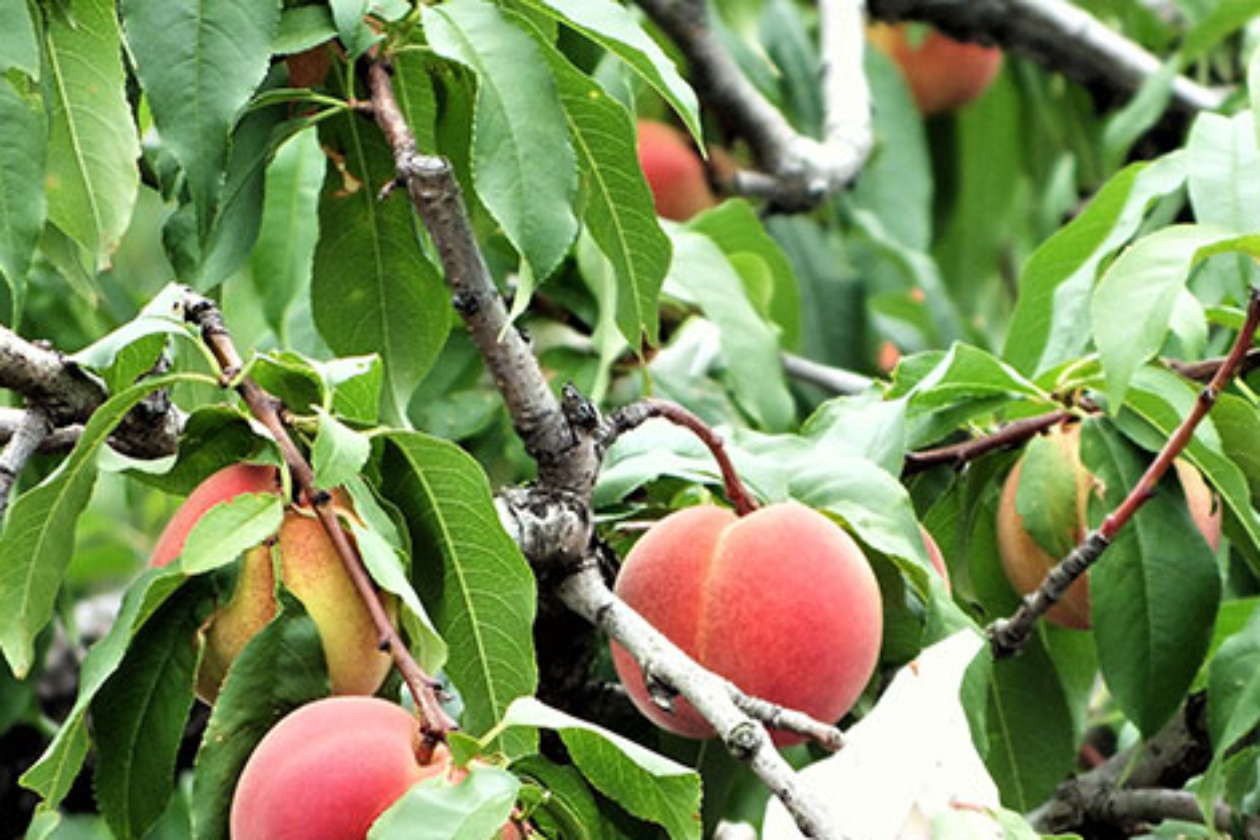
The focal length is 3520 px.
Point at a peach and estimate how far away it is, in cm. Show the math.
Location: (755, 608)
Edge pixels: (619, 576), (881, 638)
Span in pixels = sqrt((881 - 619)^2 + (638 - 576)^2) = 269 px
Physical span: about 7.2 cm
Distance = focal length * physical span / span in pixels = 3520 * 7.2 / 269 = 94.2 cm
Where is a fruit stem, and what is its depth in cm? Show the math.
Location: (330, 520)
Edge pixels: (196, 295), (442, 739)
Span in pixels = sqrt((442 - 196)^2 + (739 - 295)^2) = 508 px
Physical span: about 12.4 cm
Distance = focal length * physical span / span in pixels = 3520 * 12.4 / 508 = 85.9 cm
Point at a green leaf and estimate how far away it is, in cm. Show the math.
Location: (391, 276)
Edge pixels: (346, 116), (402, 421)
Span in pixels = sqrt((402 - 346)^2 + (421 - 116)^2) = 310 px
Physical span: about 8.6 cm
Distance = focal length * physical span / span in pixels = 3520 * 8.6 / 310 = 97.7 cm
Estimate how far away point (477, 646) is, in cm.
89.2
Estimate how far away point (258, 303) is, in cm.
128.1
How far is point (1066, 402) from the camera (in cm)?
104.5
